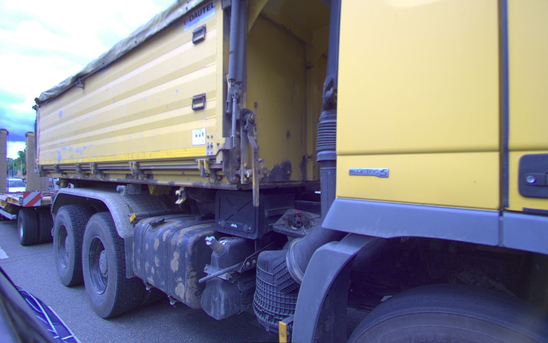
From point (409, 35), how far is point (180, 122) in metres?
1.49

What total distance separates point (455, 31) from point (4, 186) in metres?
16.9

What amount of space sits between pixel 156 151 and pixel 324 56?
1.53 m

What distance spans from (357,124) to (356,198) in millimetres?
701

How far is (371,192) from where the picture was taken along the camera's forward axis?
273cm

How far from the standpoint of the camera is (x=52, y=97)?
151 inches

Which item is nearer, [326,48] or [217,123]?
[326,48]

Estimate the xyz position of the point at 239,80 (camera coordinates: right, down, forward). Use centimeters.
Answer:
(-17, -48, 157)

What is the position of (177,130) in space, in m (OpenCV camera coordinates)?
(-0.66, -0.28, 2.05)

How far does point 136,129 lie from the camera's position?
1.91 metres

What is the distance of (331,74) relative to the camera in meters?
1.24

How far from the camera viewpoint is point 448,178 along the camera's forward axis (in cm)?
295

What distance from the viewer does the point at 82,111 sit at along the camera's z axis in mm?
3006

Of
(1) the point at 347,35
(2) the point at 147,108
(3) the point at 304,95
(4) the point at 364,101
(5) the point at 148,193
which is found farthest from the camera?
(5) the point at 148,193

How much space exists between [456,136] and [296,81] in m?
1.31

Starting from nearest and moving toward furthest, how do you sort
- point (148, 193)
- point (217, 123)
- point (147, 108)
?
point (217, 123)
point (147, 108)
point (148, 193)

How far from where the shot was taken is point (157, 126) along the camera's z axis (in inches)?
68.2

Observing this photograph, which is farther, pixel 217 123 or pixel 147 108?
pixel 147 108

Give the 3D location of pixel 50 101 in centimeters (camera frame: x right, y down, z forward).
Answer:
(-298, -91, 388)

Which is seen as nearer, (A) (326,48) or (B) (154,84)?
(A) (326,48)

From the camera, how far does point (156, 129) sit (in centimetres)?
175

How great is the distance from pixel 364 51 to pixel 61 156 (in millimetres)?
3760

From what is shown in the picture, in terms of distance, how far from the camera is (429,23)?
1107mm
